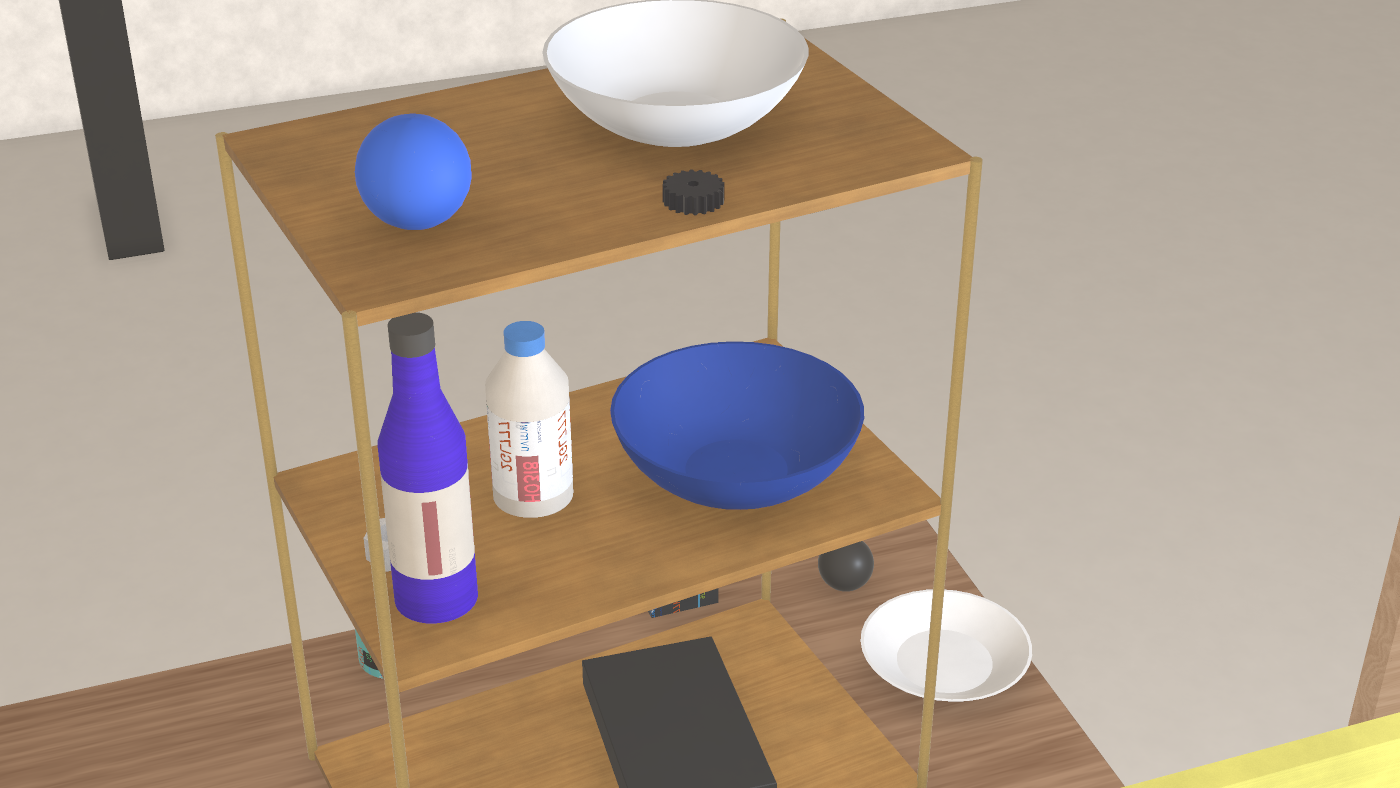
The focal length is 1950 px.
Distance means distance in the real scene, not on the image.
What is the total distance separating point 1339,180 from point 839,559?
3118mm

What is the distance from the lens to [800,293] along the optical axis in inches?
163.28

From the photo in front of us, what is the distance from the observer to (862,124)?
1391 millimetres

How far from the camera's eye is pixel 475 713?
173.8 cm

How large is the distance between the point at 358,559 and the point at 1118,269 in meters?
3.044

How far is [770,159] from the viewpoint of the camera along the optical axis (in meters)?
1.345

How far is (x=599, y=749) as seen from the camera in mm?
1700

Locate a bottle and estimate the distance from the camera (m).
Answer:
(529, 426), 1.445 m

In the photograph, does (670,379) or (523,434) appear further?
(670,379)

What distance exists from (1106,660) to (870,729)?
1539mm

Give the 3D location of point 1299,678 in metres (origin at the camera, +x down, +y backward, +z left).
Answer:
(0.457, -3.131, -0.962)

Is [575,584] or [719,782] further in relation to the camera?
[719,782]

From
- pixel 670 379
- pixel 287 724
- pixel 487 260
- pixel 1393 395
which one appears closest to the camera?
pixel 487 260

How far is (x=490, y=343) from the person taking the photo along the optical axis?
397.8 centimetres

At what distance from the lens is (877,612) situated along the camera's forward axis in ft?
6.013

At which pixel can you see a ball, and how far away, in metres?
[847,567], 1.863 metres

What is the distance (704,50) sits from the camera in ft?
4.729

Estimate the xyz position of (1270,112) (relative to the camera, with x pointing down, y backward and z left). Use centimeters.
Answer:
(-70.7, -489.7, -143.2)

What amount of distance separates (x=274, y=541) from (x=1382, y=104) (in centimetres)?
306.4
